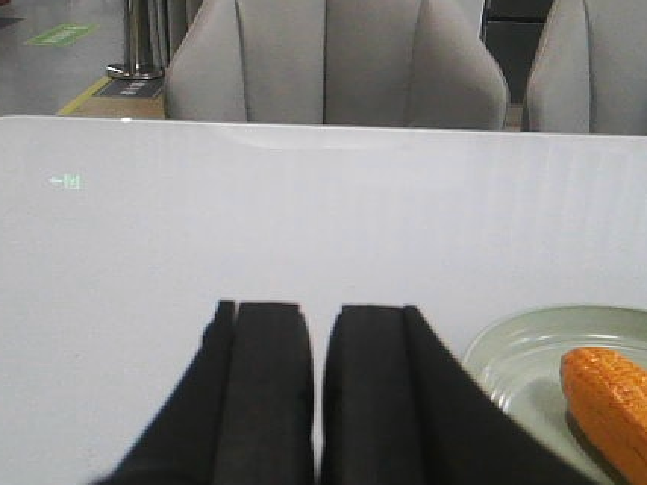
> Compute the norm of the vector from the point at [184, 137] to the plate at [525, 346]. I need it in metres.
around 0.490 metres
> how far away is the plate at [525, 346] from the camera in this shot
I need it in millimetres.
around 440 millimetres
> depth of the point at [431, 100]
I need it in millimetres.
around 1075 millimetres
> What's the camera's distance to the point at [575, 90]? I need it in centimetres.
around 108.8 centimetres
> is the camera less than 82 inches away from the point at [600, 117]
yes
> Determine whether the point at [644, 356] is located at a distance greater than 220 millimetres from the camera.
yes
